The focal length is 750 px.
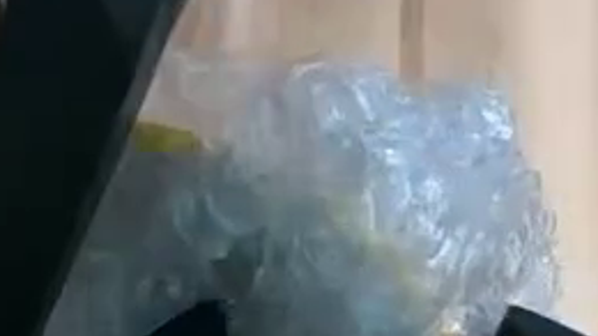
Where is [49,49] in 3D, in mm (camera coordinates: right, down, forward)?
(-19, -9, 56)

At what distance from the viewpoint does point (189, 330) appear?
0.090m

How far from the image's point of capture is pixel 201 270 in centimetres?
10.6

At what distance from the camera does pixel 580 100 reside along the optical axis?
207mm

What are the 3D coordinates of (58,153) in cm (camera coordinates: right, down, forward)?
(-1.9, -0.1, 6.0)

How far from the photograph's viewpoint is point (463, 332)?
0.343ft

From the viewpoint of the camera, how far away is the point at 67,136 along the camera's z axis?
59mm

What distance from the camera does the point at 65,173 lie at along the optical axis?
60mm

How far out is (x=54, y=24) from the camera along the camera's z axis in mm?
55

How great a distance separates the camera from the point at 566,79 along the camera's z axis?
20.8 cm

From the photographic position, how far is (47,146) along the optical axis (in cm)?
5.9
